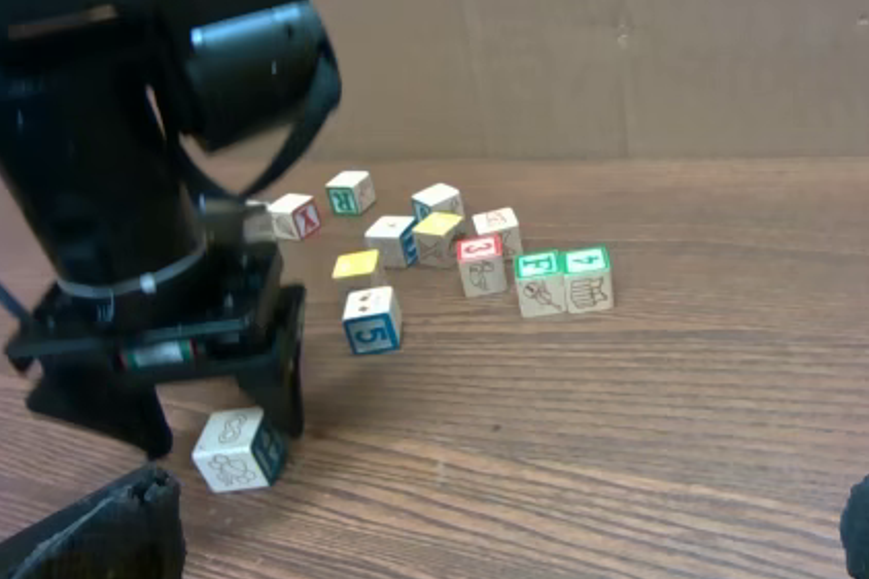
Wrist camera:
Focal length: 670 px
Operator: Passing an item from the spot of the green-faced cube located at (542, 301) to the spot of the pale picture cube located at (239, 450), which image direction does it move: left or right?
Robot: left
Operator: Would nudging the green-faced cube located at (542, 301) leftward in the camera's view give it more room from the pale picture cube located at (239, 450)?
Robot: no
